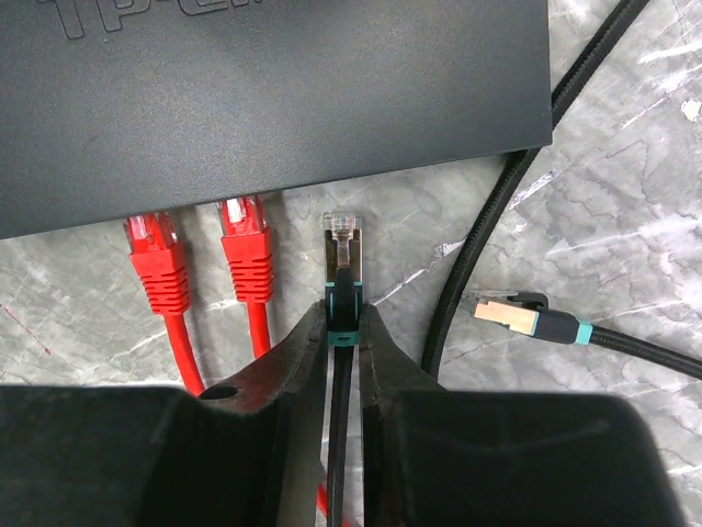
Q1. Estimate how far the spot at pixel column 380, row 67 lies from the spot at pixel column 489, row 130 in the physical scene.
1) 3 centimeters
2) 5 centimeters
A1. 1

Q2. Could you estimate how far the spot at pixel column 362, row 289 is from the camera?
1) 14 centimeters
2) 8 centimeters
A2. 1

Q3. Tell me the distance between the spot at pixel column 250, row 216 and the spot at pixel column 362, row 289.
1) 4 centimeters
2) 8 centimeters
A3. 1

